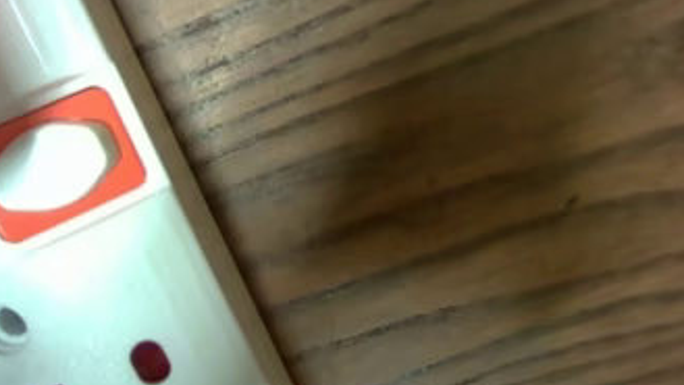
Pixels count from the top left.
what is distance of the surface at 163,44 to the camera
Use cm. Round it. Leave out the unit.
11

Estimate depth: the surface at 643,186. Use cm. Round it. Leave out the unit.
12

The surface at 495,161 is it farther from camera than the surface at 75,65? Answer yes or no.
Yes.

